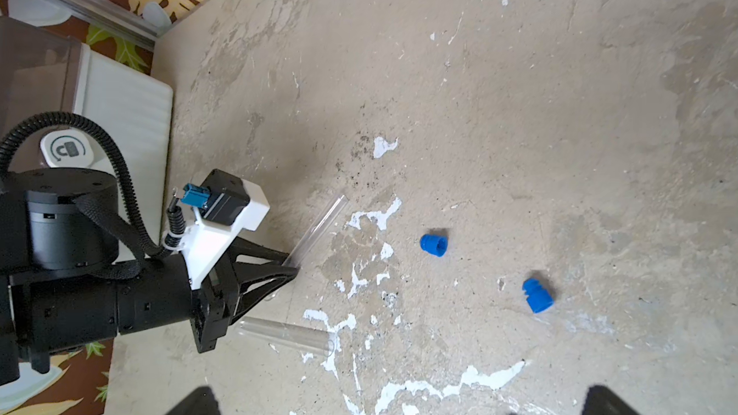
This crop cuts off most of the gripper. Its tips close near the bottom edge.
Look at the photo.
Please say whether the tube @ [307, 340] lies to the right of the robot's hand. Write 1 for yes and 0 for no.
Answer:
0
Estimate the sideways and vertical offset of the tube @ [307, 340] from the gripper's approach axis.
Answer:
left: 97 millimeters / down: 206 millimeters
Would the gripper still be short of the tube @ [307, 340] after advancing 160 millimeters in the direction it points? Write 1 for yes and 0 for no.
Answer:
1
